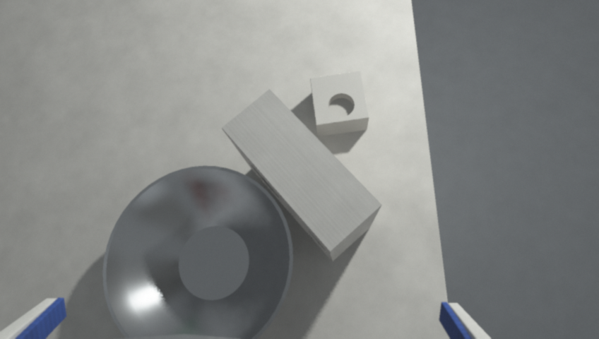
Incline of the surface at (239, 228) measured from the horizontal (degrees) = 42
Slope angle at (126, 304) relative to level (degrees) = 50
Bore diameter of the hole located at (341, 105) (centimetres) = 3
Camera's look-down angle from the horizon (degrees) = 72
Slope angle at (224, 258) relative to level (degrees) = 0
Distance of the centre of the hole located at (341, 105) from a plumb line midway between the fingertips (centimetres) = 23
